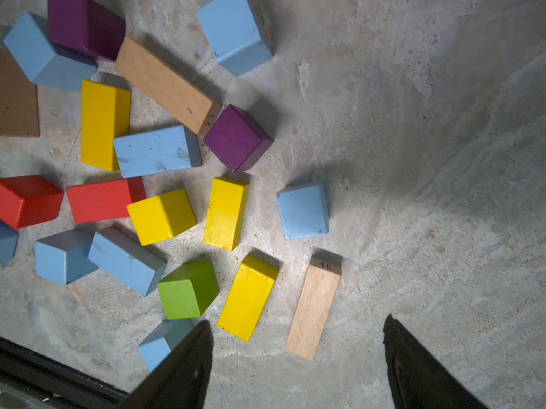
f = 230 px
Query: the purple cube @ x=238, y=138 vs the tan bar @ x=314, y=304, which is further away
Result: The tan bar
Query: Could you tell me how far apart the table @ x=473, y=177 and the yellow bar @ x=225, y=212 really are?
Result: 17.7 centimetres
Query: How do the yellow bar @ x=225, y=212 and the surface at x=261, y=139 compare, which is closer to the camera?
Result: The surface at x=261, y=139
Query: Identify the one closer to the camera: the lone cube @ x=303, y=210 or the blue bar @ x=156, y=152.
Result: The lone cube
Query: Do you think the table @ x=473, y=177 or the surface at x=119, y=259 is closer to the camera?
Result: The table @ x=473, y=177
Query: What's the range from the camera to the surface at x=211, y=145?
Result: 15.3 centimetres
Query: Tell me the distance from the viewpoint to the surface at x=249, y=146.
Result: 14.9 centimetres
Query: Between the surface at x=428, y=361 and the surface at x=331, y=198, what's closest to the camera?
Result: The surface at x=428, y=361
